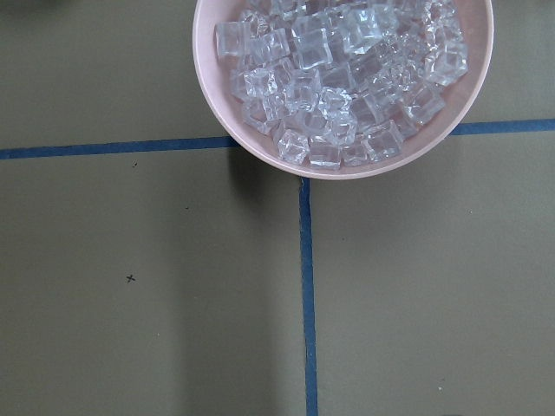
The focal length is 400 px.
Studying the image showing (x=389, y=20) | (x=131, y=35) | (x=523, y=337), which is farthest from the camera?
(x=131, y=35)

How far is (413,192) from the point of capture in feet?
1.183

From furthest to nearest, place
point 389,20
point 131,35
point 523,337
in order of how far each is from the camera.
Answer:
point 131,35, point 523,337, point 389,20

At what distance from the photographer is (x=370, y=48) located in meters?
0.300

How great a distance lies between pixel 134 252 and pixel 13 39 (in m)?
0.246

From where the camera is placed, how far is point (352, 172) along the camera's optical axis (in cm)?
27.7

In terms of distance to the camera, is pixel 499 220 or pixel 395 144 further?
pixel 499 220

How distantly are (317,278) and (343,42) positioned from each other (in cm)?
20.1

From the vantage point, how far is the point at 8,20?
398 millimetres

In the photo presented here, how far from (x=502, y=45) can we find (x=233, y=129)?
25.9cm

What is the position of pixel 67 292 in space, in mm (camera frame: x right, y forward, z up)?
(-204, 386, -83)

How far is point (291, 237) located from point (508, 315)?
0.665 ft

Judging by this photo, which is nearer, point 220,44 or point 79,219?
point 220,44

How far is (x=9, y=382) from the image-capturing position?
38.9cm

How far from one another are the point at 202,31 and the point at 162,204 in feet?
0.537

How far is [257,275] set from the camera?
37.1cm

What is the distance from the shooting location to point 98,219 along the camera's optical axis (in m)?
0.385

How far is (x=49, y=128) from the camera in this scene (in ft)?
1.284

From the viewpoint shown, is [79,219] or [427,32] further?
[79,219]

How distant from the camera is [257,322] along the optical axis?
1.214 feet

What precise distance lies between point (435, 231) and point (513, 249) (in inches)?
2.70

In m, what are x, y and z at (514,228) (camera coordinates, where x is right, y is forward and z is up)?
(0.208, 0.353, -0.019)

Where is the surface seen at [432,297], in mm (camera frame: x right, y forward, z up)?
(137, 357, -81)
